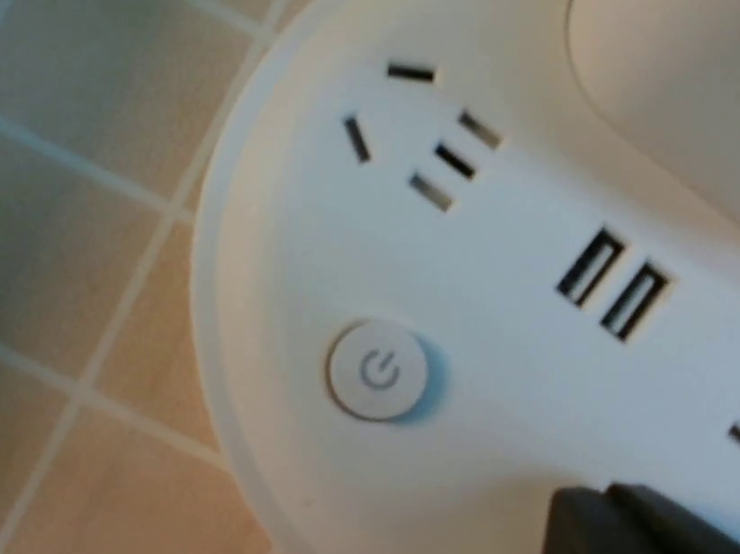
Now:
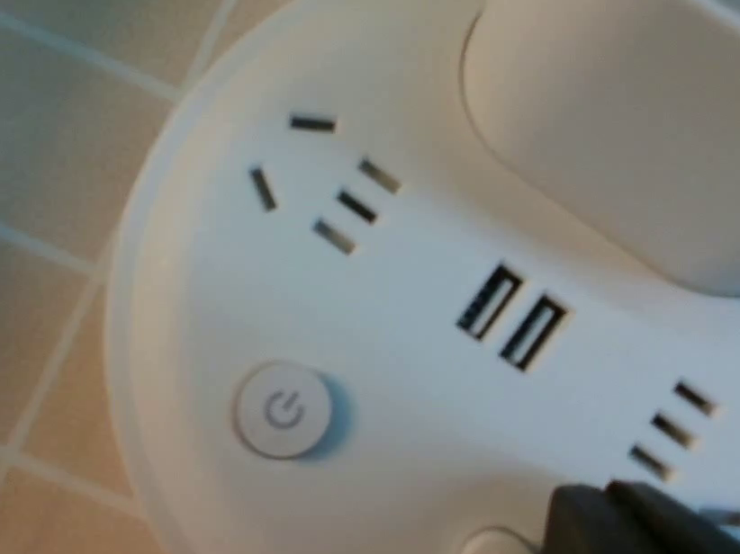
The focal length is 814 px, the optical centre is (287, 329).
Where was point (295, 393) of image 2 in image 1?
[391, 353]
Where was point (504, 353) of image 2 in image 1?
[604, 322]
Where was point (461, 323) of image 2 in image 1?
[560, 287]
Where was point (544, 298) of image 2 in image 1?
[646, 266]
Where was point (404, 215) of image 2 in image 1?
[505, 173]
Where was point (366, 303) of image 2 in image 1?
[464, 262]
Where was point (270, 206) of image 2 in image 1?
[364, 157]
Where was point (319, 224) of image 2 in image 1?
[414, 178]
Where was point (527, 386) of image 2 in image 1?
[628, 357]
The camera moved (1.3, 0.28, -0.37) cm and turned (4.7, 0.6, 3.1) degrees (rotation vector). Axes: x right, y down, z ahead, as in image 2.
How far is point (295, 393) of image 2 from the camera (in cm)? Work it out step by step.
In image 1: (391, 353)
Lens distortion: small
With the camera's turn undone = (391, 353) rotated by (-4.7, -0.6, -3.1) degrees = (386, 415)
Disparity in x = 386 − 295 = 91 px
Pixels from centre = 386 − 287 = 99 px
Depth = (focal length × move right − pixels from centre × move ahead) ÷ disparity = (814 × 1.3 − 99 × (-0.37)) ÷ 91 = (1058.2 − (-36.63)) ÷ 91 = 1094.83 ÷ 91 = 12.0 cm
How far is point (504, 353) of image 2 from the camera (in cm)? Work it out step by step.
In image 1: (604, 322)
Lens distortion: small
With the camera's turn undone = (604, 322) rotated by (-4.7, -0.6, -3.1) degrees = (596, 372)
Disparity in x = 596 − 504 = 92 px
Pixels from centre = 596 − 287 = 309 px
Depth = (focal length × move right − pixels from centre × move ahead) ÷ disparity = (814 × 1.3 − 309 × (-0.37)) ÷ 92 = (1058.2 − (-114.33)) ÷ 92 = 1172.53 ÷ 92 = 12.7 cm
